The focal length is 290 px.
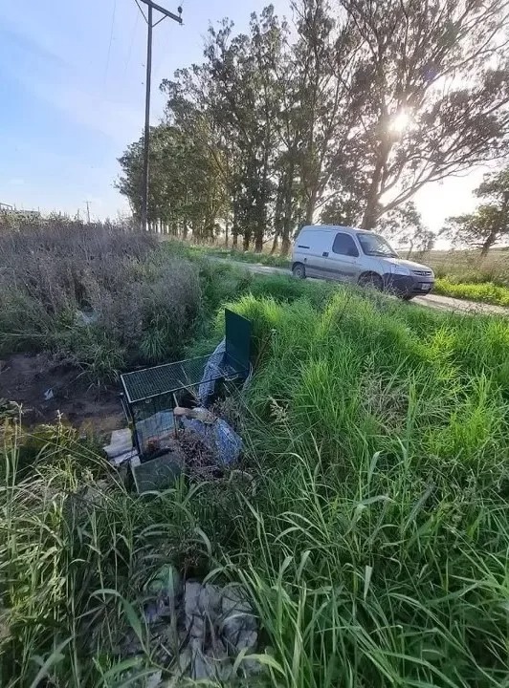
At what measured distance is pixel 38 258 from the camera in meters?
5.51

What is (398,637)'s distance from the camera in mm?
926

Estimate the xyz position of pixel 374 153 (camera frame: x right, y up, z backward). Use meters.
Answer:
(5.43, 8.63, -13.17)

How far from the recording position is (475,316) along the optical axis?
10.8 ft

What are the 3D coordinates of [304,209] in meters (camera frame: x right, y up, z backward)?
(3.31, 8.86, -19.20)

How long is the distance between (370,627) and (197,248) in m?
12.7

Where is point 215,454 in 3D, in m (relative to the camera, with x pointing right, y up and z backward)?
(-0.25, -0.70, -1.85)

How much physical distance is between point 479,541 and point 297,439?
0.89 m

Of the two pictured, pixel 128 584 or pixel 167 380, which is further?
pixel 167 380

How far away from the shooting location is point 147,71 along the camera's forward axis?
10.7 metres

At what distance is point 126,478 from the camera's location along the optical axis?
7.52 feet

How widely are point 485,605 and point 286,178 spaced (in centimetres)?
2111

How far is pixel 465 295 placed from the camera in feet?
28.7

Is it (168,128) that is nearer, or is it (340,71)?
(340,71)

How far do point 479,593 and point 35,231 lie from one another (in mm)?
9830

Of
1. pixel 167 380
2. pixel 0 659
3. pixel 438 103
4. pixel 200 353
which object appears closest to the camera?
pixel 0 659

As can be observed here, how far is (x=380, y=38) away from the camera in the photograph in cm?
1146

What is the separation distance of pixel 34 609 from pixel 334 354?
2.19 m

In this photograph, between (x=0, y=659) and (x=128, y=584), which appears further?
(x=128, y=584)

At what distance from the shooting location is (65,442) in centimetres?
256

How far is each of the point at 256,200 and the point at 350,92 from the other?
7.83 meters

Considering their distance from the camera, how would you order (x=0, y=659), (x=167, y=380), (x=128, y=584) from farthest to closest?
(x=167, y=380), (x=128, y=584), (x=0, y=659)

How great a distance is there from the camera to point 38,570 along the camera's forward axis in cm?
125
